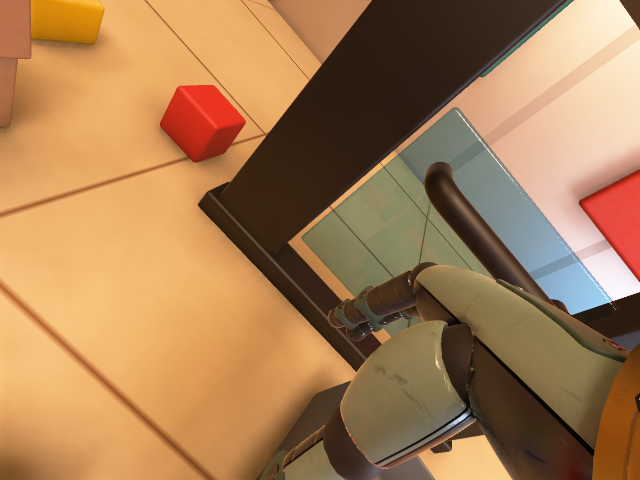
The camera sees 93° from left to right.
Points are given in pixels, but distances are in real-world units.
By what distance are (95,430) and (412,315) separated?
16.8 cm

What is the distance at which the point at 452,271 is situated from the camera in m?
0.098

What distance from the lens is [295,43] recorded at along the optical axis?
74.9 centimetres

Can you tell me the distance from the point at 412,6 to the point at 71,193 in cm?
23.8

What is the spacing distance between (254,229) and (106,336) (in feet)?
0.420

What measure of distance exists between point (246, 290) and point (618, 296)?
3.418 ft

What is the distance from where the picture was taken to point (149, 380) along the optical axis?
6.98 inches

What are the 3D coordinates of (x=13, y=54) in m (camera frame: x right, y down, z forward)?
(-0.159, -0.096, 0.157)

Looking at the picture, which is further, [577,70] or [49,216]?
[577,70]

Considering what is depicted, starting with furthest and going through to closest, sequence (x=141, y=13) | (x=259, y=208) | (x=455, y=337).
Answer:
1. (x=141, y=13)
2. (x=259, y=208)
3. (x=455, y=337)

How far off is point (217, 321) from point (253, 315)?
32mm

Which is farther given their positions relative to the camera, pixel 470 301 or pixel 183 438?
pixel 183 438

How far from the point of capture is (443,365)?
0.224 ft

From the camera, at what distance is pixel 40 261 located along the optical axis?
17.3 cm

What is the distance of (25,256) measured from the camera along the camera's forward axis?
6.66 inches

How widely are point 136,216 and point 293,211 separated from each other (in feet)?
0.384

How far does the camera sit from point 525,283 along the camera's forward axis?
16.7 cm

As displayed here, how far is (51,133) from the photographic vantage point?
8.52 inches

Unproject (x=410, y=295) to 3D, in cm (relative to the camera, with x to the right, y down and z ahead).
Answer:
(3.6, 2.2, 12.1)

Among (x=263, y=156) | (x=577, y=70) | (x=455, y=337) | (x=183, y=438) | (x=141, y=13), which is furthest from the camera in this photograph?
(x=577, y=70)

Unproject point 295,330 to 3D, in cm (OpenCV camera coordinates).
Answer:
(-2.2, 8.1, 27.0)

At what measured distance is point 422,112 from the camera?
0.177m

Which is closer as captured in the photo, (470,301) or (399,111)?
(470,301)
